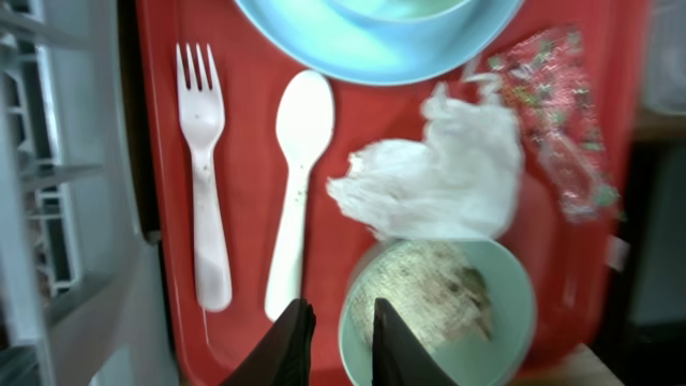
**Which way should the wrapper be pushed to move it toward the nearest side edge of the photo, right or left?**
Right.

**Suppose the wrapper were carried across to the other side of the gripper. Would the gripper then be to the left of it, as the camera sees it?**
No.

